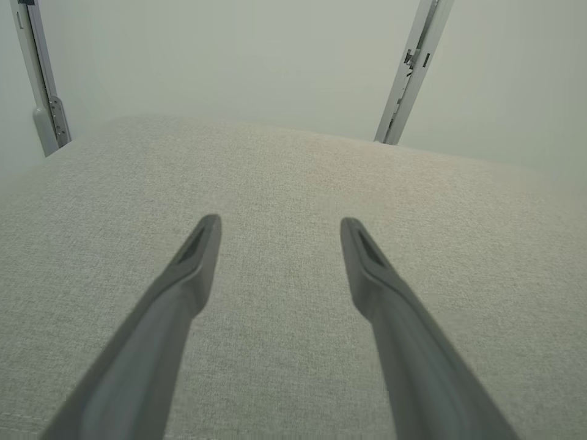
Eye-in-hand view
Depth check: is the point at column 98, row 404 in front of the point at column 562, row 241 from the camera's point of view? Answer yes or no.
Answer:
Yes.
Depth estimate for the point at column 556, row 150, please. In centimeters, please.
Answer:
Approximately 94.0 centimeters.
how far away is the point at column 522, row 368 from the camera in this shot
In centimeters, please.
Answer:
Approximately 23.6 centimeters.
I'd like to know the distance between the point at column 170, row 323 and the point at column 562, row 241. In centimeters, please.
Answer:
Approximately 45.4 centimeters.
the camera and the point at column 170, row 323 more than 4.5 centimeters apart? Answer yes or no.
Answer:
Yes.
